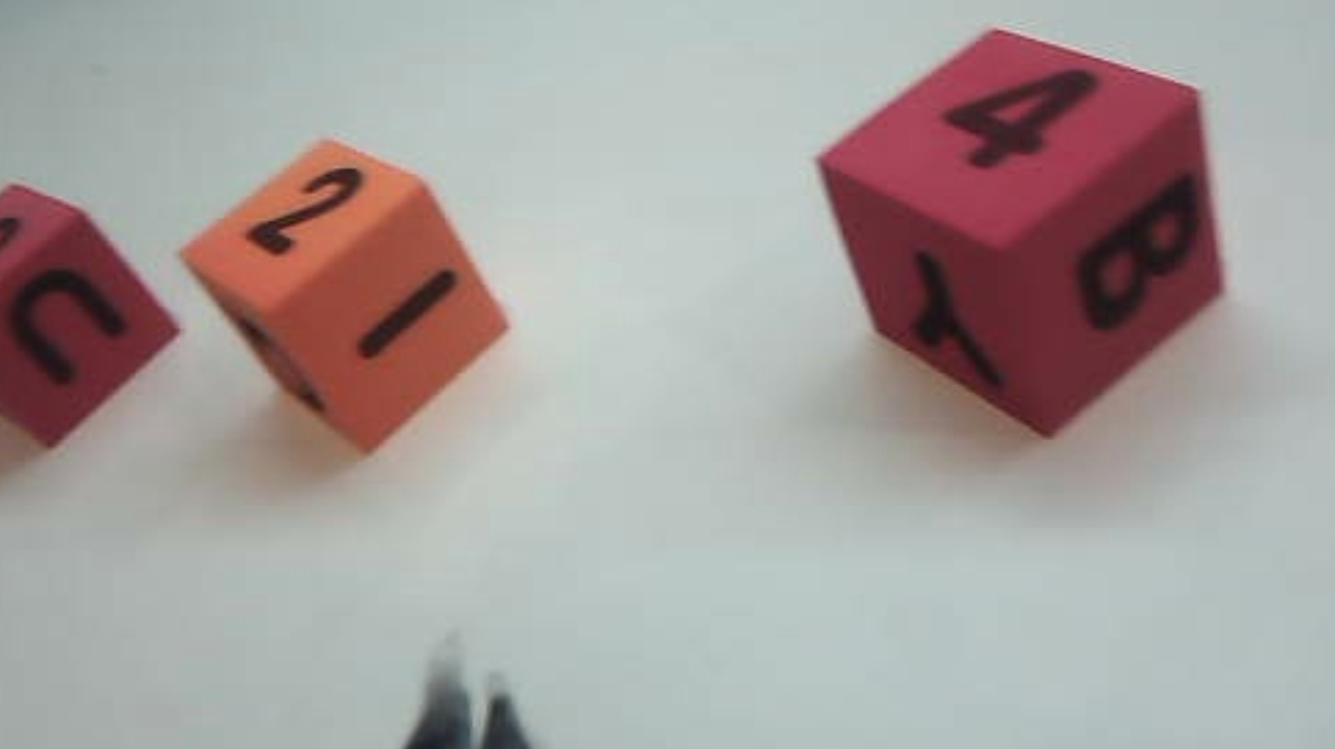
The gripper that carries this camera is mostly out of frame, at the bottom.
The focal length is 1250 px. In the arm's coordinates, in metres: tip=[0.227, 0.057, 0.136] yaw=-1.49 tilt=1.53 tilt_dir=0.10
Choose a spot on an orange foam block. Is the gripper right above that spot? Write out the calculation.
Orange foam block: pixel (349, 291)
Where the gripper would land: below the picture
Gap right in the picture ≈ -0.083 m
Gap up in the picture ≈ 0.180 m
Picture right, in the arm's axes = (cos(yaw), sin(yaw)) = (cos(-1.49), sin(-1.49)) = (0.081, -0.997)
Picture up, in the arm's axes = (-sin(yaw), cos(yaw)) = (0.997, 0.081)
Move = gap right * picture right + gap up * picture up = -0.083 * (0.081, -0.997) + 0.180 * (0.997, 0.081) = (0.173, 0.097) m
Target = tip + move = (0.227, 0.057) + (0.173, 0.097) = (0.400, 0.154) m
Length of the move = sqrt(0.173^2 + 0.097^2) = 0.198 m
Lined up (within 0.02 m)? 0.198 >= 0.02, so no
